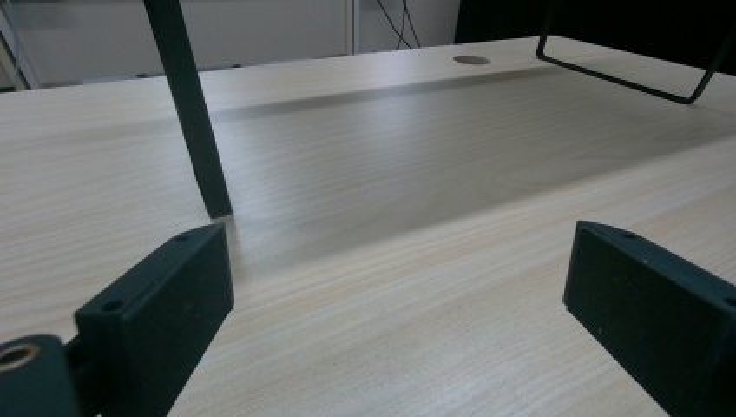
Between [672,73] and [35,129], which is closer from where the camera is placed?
[35,129]

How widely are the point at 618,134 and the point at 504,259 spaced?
194 mm

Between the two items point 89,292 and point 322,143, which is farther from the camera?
point 322,143

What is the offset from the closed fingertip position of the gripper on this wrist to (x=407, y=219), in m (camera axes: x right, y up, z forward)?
(0.010, 0.002, 0.073)

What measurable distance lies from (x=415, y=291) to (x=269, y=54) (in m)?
1.66

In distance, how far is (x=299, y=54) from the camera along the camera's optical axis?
1.65 m

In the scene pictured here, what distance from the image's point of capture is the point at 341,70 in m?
0.40

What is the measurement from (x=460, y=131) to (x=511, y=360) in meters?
0.19

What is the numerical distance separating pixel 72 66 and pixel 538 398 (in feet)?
5.75

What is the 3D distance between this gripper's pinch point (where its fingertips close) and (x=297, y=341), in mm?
52

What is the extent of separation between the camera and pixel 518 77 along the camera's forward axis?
0.40 m

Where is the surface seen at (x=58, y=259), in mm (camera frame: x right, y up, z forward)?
(-130, -21, 157)

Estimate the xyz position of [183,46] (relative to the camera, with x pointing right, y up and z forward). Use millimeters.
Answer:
(-63, 55, 127)

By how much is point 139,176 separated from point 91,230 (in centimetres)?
5.0

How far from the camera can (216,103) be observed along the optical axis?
0.31 meters

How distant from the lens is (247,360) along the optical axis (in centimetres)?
12.1

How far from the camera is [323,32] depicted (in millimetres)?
1642

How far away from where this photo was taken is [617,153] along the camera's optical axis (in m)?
0.25

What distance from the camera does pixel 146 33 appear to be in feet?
4.52

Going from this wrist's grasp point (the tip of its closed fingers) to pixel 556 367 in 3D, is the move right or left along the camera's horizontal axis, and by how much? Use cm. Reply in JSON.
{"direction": "right", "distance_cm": 5.1}

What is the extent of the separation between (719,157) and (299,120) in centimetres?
29.5

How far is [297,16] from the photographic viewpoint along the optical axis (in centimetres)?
156.2

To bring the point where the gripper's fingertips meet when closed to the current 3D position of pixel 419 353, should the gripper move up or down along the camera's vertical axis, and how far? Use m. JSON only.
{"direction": "down", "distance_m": 0.040}

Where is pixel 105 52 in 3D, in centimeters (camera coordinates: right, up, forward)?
(-95.4, 56.8, 135.7)

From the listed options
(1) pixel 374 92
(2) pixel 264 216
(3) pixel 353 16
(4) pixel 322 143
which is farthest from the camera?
(3) pixel 353 16

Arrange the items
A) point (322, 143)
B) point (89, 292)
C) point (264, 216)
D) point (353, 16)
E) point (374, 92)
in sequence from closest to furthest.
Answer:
1. point (89, 292)
2. point (264, 216)
3. point (322, 143)
4. point (374, 92)
5. point (353, 16)
